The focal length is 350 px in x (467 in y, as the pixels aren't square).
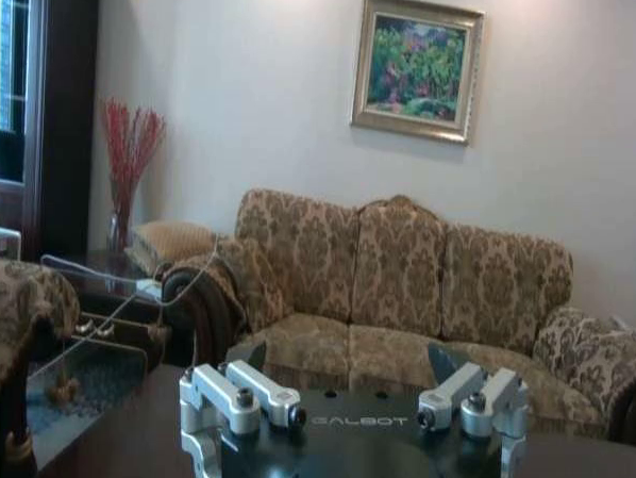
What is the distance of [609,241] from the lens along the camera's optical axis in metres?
2.181

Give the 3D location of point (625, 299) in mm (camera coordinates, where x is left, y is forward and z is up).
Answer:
(-2034, 2185, -301)

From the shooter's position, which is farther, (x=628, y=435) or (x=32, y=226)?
(x=32, y=226)

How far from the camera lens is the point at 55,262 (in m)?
1.852

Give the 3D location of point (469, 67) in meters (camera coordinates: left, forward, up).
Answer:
(-0.985, 2.194, 0.835)

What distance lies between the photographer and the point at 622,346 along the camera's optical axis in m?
1.429

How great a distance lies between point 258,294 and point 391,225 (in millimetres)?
858

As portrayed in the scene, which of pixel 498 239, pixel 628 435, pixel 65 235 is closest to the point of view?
pixel 628 435

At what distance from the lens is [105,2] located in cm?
238.7

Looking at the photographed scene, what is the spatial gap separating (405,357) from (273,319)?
0.633 meters

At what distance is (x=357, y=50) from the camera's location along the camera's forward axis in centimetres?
224.2

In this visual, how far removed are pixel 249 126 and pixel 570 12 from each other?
7.058ft

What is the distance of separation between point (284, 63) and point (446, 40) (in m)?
1.061

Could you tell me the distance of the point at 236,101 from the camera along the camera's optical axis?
7.669 feet

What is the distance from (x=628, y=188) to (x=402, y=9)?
1.715 m

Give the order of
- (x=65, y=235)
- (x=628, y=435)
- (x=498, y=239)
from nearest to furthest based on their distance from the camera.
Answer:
(x=628, y=435), (x=498, y=239), (x=65, y=235)

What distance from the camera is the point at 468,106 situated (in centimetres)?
221.1

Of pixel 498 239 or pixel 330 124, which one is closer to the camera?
pixel 498 239

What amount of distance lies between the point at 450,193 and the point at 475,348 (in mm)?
820

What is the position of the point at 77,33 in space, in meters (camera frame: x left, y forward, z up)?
(1.511, 2.207, 0.968)

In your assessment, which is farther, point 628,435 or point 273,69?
point 273,69

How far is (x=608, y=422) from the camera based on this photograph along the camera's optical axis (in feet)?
4.389

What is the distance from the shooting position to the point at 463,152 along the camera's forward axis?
224.5cm
